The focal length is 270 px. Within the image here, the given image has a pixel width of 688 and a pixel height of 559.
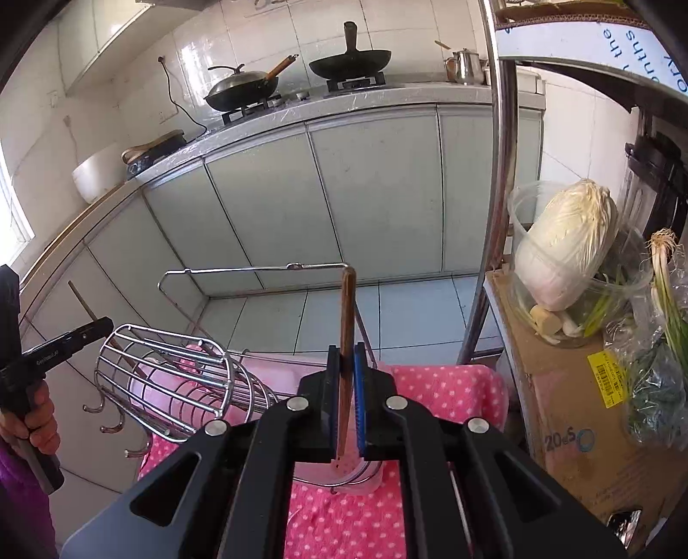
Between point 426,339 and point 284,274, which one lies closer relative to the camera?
point 426,339

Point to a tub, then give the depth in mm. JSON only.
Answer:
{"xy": [563, 254], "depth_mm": 226}

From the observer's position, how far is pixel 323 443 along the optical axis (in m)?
0.068

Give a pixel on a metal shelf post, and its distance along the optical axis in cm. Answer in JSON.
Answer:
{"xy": [495, 172], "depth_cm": 31.6}

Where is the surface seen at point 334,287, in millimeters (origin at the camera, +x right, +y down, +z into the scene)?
(-48, 19, 1181)

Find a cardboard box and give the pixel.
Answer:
(559, 409)

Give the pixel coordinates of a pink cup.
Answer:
[344,471]

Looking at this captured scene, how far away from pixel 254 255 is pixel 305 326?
0.363 meters

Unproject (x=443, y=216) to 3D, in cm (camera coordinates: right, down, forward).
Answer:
(34.4, -23.7, 87.2)

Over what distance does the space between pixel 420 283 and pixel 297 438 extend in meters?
1.104

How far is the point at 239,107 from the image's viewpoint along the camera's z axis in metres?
0.840

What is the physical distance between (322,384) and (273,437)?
0.114 ft

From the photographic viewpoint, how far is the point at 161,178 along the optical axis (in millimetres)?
798

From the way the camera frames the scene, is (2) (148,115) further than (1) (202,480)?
Yes

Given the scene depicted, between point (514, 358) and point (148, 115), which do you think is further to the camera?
point (148, 115)

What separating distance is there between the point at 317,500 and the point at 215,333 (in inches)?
42.14

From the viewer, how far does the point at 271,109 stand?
2.359 feet

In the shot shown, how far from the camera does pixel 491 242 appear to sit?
390 mm

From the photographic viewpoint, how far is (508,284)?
374mm

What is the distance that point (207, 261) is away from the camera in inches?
43.14

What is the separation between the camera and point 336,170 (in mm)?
788
